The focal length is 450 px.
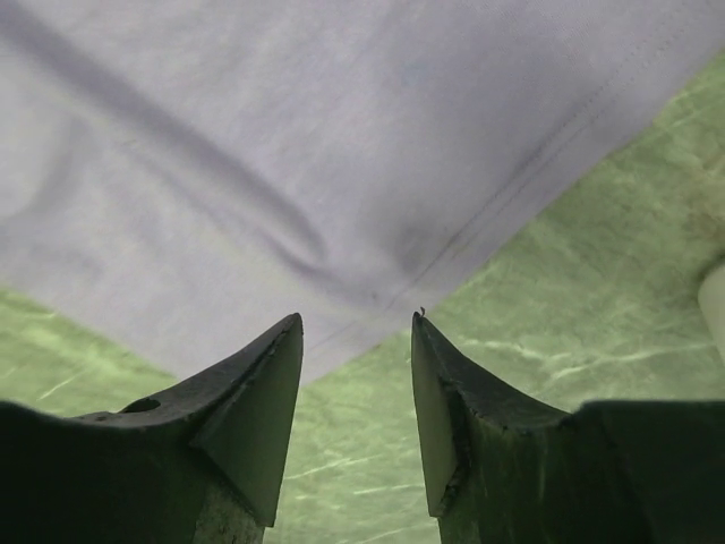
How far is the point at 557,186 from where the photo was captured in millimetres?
183

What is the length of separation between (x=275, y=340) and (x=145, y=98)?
103 millimetres

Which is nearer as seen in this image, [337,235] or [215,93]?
[215,93]

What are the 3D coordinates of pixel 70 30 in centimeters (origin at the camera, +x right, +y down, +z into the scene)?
(-9.7, -7.7, 14.2)

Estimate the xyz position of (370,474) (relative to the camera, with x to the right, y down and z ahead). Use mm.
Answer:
(0, 147, 319)

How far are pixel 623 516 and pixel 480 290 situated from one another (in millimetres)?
189

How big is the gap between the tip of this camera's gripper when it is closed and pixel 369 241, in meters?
0.057

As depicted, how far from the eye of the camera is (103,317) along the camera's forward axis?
0.218 m

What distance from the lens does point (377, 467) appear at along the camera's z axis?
31.4cm

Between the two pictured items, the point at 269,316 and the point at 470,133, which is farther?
the point at 269,316

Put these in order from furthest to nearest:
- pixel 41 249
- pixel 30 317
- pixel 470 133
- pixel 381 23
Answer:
1. pixel 30 317
2. pixel 41 249
3. pixel 470 133
4. pixel 381 23

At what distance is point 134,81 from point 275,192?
0.202ft

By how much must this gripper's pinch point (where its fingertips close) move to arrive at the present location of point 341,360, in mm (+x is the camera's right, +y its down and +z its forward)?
(-11, 31, 94)

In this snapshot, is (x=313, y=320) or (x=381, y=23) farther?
(x=313, y=320)

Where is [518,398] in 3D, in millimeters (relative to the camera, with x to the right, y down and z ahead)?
(27, 23, 81)

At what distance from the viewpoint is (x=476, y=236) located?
19.7cm

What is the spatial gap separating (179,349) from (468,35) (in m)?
0.199

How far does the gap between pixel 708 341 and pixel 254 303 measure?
24.8cm

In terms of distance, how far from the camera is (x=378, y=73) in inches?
6.04

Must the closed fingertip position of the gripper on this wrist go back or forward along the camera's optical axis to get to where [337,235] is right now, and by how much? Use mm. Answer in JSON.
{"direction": "forward", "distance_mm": 45}

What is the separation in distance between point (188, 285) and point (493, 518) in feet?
0.595

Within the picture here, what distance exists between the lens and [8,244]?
0.190 m

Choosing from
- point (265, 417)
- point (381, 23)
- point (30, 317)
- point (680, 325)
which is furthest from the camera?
point (680, 325)

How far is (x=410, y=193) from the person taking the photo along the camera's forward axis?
183 mm

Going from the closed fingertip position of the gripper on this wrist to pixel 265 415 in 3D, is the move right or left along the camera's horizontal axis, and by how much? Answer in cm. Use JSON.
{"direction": "left", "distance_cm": 1.8}

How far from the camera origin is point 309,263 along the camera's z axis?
7.97 inches

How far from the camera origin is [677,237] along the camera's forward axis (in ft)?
0.659
